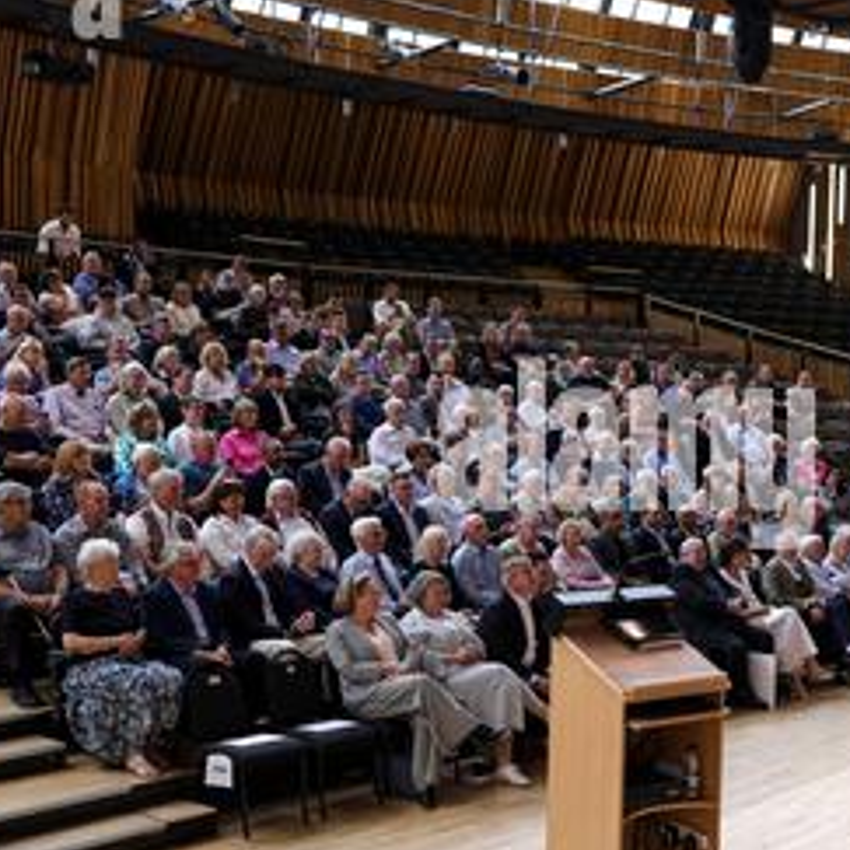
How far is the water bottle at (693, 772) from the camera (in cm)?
413.3
